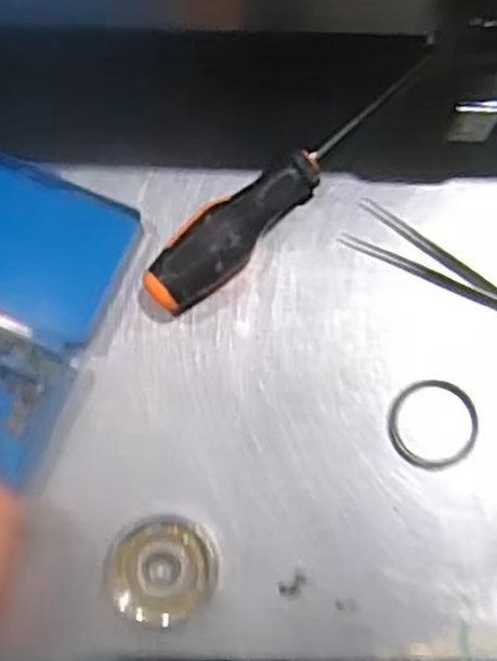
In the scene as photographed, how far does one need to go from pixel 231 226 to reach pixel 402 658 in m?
0.21

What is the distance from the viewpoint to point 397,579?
37.1 centimetres

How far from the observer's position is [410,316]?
39.5 cm

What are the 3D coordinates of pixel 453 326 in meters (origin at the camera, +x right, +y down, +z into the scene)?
(0.098, -0.002, 0.392)

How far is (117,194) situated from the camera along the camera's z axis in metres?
0.42

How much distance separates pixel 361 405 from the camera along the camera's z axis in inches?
15.25

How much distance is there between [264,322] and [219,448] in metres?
0.06

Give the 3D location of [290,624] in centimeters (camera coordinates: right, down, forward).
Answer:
(1.9, 13.2, 36.5)

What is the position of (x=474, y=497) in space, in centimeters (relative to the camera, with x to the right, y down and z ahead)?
(10.4, 7.7, 37.2)

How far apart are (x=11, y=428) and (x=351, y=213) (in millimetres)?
193

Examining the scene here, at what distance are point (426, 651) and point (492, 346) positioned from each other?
14.3 cm

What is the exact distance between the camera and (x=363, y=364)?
1.286 feet

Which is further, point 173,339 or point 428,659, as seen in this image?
point 173,339

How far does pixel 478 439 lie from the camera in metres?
0.38

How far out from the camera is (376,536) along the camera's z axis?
0.38m

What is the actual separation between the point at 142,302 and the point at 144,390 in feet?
0.14

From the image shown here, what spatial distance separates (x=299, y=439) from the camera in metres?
0.39

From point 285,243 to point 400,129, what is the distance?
0.279 feet

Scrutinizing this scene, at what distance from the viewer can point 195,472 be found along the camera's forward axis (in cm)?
38.9
